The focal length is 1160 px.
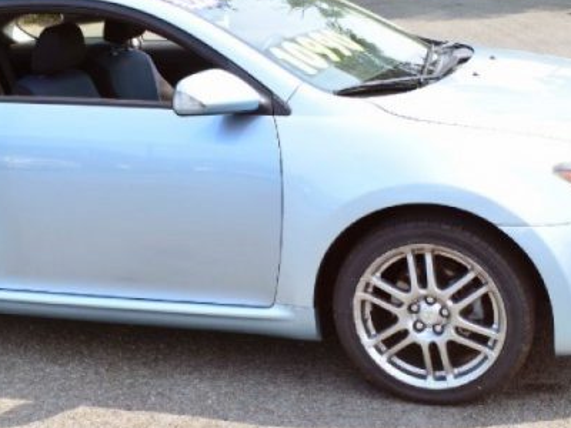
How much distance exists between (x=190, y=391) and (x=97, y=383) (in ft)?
1.33

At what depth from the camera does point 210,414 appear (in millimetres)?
4311

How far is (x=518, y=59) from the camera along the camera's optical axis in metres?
5.06

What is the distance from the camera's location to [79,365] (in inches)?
190

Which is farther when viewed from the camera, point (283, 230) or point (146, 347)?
point (146, 347)

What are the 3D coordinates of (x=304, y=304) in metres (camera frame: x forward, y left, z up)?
(4.30, -0.07, -0.33)

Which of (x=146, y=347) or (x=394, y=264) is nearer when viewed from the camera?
(x=394, y=264)

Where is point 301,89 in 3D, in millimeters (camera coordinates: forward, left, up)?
(4260, -60, 459)

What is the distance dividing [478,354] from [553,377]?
0.38m

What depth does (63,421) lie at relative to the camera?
4.33 metres

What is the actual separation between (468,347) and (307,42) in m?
1.37

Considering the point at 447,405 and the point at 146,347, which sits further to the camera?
the point at 146,347

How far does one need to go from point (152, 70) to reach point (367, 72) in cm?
89

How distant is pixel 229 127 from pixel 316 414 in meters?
1.09

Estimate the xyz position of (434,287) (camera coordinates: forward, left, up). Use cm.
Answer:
(413, -52, -26)

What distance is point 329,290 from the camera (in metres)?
4.35

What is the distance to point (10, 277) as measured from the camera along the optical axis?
4720 mm

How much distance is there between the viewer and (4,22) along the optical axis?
4861 mm

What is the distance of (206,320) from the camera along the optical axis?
4465 mm

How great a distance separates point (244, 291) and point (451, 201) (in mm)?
876

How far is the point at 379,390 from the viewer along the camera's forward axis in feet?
14.3
